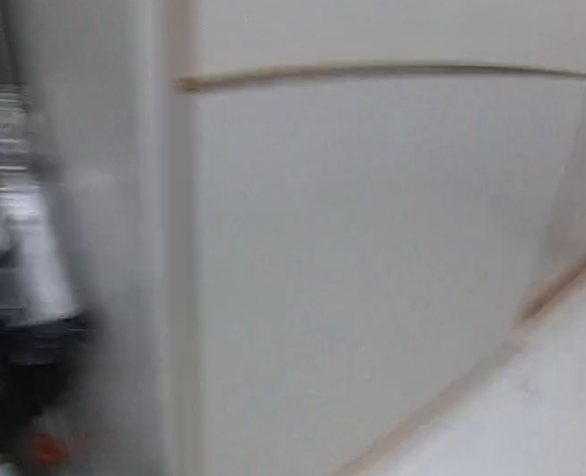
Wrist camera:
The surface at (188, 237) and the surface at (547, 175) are 0.663 m apart.
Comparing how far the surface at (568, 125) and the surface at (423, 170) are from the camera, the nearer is the surface at (423, 170).
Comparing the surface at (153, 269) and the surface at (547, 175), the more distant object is the surface at (547, 175).
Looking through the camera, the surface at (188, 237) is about 0.351 m away.
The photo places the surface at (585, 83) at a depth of 0.781 m.
